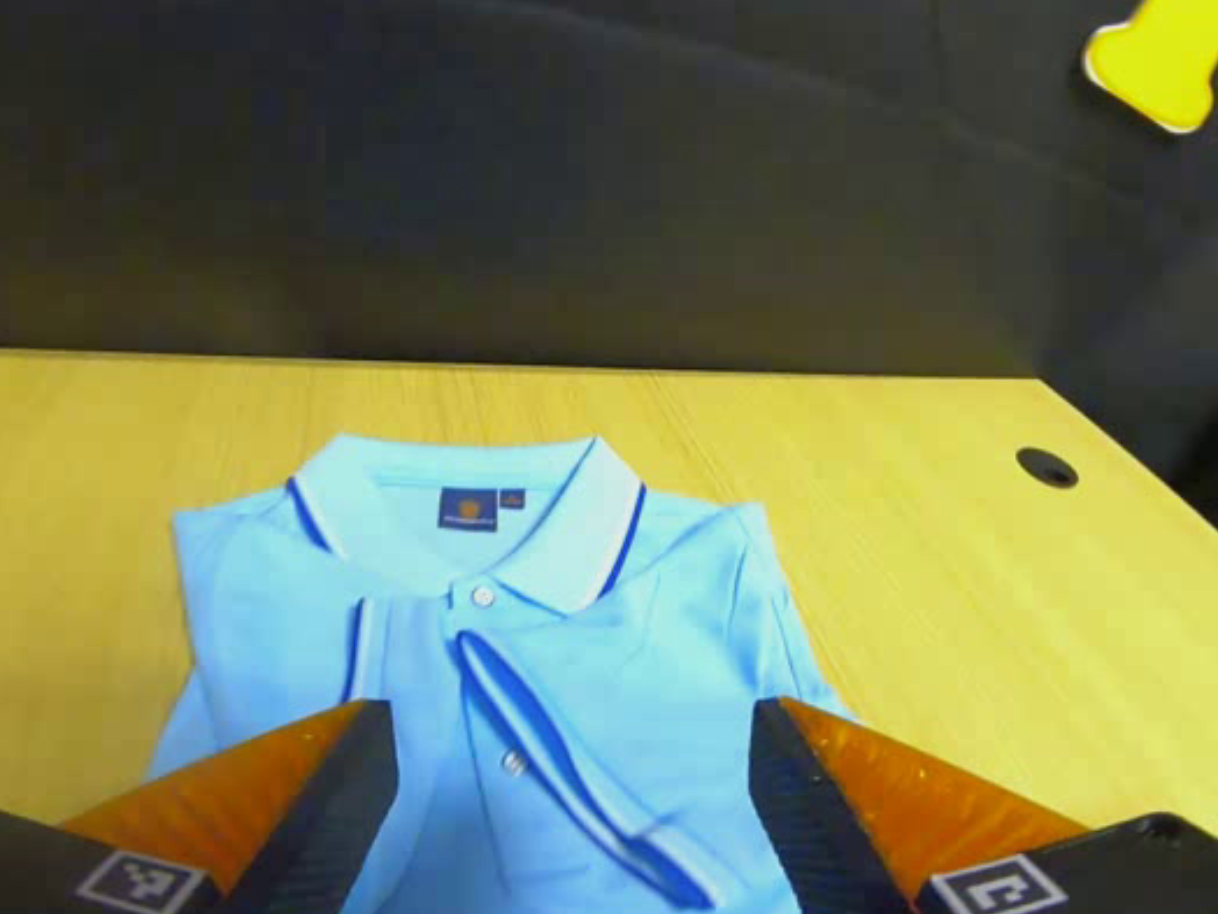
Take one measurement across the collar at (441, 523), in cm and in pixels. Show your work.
Physical size ≈ 15.0 cm
Endpoints: (300, 521), (632, 527)
Size in pixels = √((632 - 300)² + (527 - 521)²) = 332 px
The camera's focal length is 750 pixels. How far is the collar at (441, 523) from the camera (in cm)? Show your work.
Distance from the camera = focal length × physical size / size in pixels = 750 × 15.0 / 332 = 33.9 cm
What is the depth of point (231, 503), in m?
0.306
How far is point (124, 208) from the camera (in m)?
0.302
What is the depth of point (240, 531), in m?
0.280
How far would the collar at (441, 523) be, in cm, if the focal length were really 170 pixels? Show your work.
Distance from the camera = focal length × physical size / size in pixels = 170 × 15.0 / 332 = 7.7 cm
